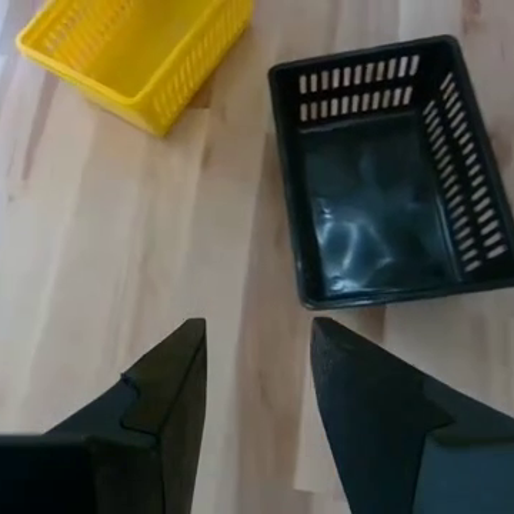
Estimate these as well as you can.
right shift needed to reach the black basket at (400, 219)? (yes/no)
yes
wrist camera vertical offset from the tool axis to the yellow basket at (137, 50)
up: 3.5 inches
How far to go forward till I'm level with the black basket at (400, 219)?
about 7.7 inches
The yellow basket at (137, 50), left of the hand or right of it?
left
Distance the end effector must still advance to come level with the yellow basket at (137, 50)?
about 12.7 inches
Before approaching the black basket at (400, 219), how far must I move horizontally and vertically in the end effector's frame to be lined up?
right: 4.1 inches, down: 0.8 inches
